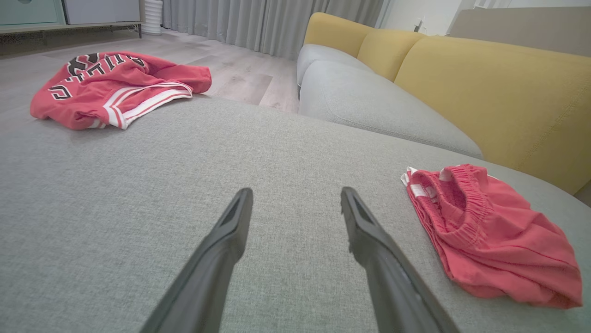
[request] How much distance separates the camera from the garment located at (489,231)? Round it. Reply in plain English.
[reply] The garment located at (489,231) lies at roughly 19 centimetres from the camera.
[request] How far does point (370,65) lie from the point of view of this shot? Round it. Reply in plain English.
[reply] Point (370,65) sits 204 centimetres from the camera.
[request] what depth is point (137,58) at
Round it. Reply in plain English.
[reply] In camera coordinates, point (137,58) has a depth of 37 centimetres.
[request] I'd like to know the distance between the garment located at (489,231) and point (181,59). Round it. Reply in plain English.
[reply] The distance from the garment located at (489,231) to point (181,59) is 245 centimetres.
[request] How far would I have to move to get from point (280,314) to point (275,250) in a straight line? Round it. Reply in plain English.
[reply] A string stretched from point (280,314) to point (275,250) would measure 5 centimetres.
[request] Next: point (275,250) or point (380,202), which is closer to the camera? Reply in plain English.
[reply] Point (275,250) and point (380,202) differ in depth, and the closer of them is point (275,250).
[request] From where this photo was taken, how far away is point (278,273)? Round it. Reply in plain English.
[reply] The estimated depth of point (278,273) from the camera is 17 centimetres.
